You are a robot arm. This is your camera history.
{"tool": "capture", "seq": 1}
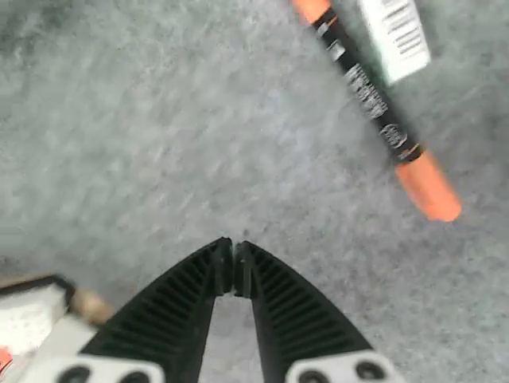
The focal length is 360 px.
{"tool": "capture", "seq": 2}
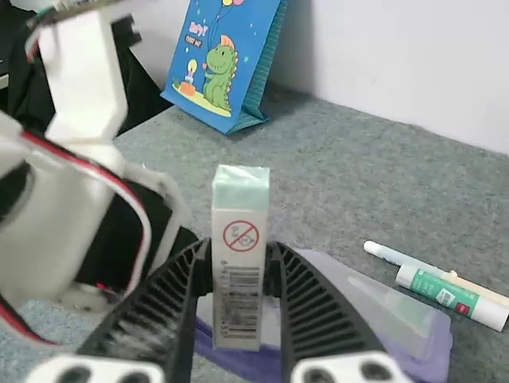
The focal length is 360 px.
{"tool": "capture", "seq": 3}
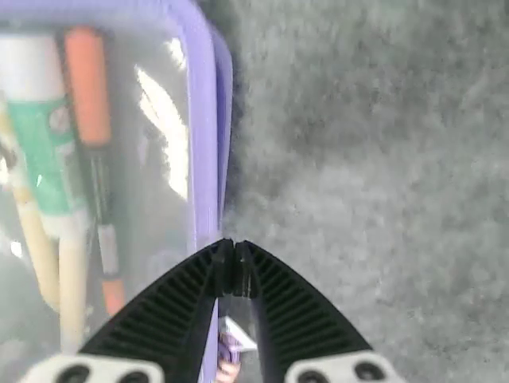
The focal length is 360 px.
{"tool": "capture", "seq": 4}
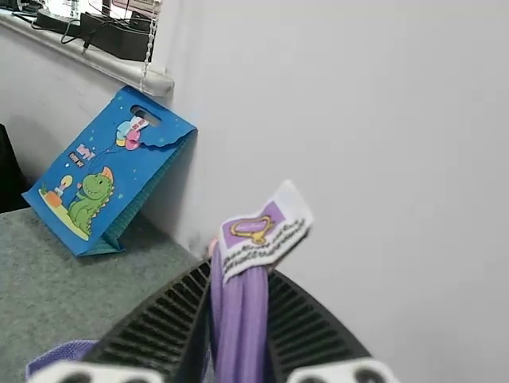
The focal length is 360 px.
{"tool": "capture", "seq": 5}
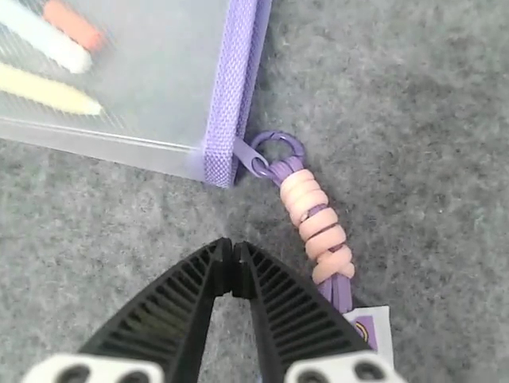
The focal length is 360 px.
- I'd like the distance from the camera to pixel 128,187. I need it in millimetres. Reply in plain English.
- Estimated at 142 millimetres.
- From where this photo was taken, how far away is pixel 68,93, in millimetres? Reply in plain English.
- It's 145 millimetres away.
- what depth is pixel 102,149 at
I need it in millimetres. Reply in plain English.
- Maybe 145 millimetres.
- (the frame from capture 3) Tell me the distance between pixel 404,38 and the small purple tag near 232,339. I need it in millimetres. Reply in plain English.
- Roughly 175 millimetres in a straight line.
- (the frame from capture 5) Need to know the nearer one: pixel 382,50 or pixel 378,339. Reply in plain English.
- Pixel 378,339 is closer.
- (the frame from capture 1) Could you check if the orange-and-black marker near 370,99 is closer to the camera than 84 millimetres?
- no
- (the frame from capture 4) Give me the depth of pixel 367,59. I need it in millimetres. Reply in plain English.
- It's about 411 millimetres away.
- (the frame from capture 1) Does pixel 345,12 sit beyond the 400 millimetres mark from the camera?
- no
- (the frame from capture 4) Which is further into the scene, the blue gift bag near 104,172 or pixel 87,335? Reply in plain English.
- The more distant is the blue gift bag near 104,172.
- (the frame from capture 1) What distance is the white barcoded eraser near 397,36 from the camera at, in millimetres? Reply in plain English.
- I'd estimate 147 millimetres.
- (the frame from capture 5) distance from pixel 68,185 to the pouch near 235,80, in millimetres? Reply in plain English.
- approx 79 millimetres
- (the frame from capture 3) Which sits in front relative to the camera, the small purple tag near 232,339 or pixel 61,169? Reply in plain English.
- Pixel 61,169 is in front.
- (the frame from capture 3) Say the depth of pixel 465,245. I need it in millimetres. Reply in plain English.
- Approximately 183 millimetres.
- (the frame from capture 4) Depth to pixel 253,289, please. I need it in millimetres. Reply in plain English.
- The camera is 92 millimetres from pixel 253,289.
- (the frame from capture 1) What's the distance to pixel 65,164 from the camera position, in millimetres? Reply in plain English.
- Around 194 millimetres.
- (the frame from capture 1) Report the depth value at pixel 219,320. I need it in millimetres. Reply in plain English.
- It's about 236 millimetres away.
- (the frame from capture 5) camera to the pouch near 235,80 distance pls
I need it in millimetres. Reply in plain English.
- Approximately 123 millimetres.
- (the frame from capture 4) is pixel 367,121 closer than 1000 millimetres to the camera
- yes
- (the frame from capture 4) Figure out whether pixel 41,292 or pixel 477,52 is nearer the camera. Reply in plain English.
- Pixel 477,52 is nearer.
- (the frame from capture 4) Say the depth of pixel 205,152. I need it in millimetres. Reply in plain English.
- Estimated at 572 millimetres.
